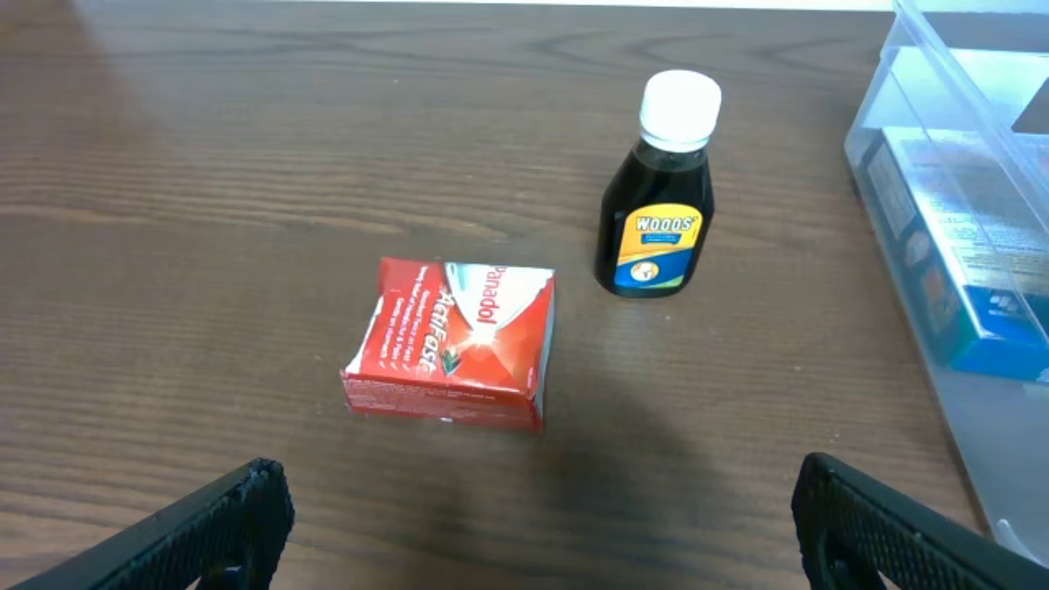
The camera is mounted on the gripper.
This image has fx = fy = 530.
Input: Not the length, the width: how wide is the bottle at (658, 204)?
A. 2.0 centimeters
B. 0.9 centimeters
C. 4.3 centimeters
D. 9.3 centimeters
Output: C
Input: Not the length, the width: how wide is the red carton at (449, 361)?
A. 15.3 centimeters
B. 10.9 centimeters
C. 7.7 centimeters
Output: C
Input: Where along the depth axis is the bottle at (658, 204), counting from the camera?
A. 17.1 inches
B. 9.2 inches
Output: B
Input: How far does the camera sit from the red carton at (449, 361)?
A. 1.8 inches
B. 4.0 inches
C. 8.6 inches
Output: C
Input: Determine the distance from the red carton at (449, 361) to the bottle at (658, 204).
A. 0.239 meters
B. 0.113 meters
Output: B
